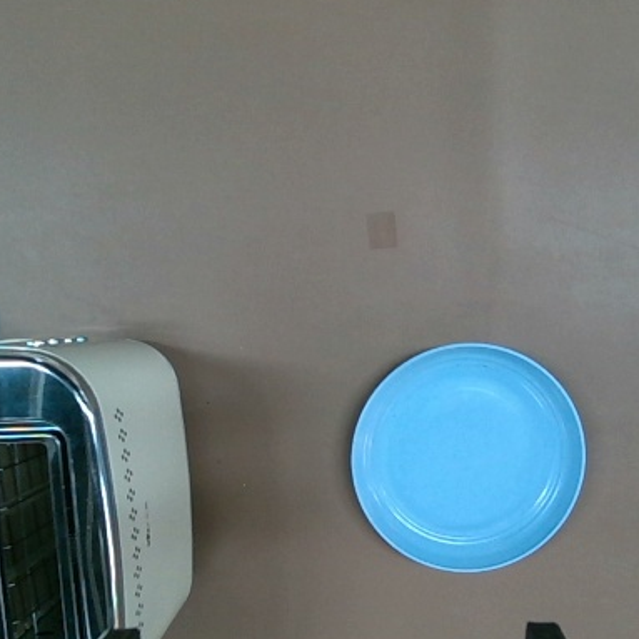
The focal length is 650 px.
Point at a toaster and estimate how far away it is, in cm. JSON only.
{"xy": [60, 431], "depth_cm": 37.8}
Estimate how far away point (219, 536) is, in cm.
57.3
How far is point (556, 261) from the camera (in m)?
0.548
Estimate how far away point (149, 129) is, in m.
0.527
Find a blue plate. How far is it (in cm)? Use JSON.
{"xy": [467, 447], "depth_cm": 56.0}
